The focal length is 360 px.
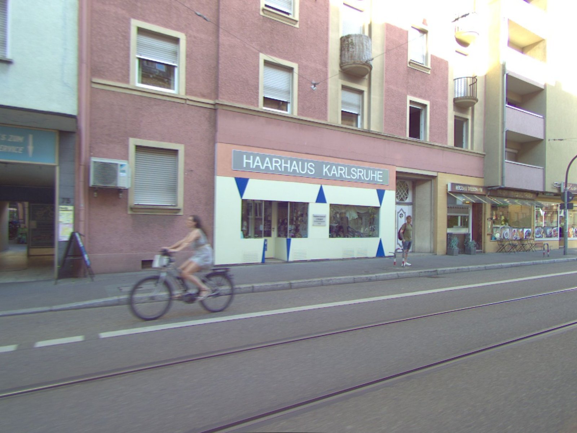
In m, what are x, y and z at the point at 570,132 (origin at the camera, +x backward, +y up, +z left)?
(-22.43, 5.01, -17.66)

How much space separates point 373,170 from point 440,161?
14.6 feet

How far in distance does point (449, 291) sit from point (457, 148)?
11.6m

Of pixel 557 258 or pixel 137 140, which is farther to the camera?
pixel 557 258

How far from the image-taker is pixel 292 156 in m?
12.4

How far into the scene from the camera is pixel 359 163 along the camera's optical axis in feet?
46.3

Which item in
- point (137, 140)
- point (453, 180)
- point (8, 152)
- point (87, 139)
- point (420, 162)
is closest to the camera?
point (8, 152)

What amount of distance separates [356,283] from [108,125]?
25.5ft

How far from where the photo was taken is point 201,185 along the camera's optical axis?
10.9 metres

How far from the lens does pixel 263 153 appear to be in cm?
1183

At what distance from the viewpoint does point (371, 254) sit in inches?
570

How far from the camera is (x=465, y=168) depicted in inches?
700

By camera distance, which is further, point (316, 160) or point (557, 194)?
point (557, 194)

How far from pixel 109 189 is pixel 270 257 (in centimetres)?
563

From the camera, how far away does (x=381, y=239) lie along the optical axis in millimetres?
14801

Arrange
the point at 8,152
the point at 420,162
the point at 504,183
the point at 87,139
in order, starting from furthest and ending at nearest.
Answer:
the point at 504,183, the point at 420,162, the point at 87,139, the point at 8,152

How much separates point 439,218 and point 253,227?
17931mm

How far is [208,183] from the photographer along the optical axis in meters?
11.0

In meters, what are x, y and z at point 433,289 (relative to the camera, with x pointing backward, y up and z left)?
(-8.14, -1.61, -3.31)

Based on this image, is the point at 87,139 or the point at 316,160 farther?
the point at 316,160

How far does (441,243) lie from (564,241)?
42.3ft

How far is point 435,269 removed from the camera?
12.1m

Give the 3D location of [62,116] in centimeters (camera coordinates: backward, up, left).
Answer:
(-827, 224, 528)
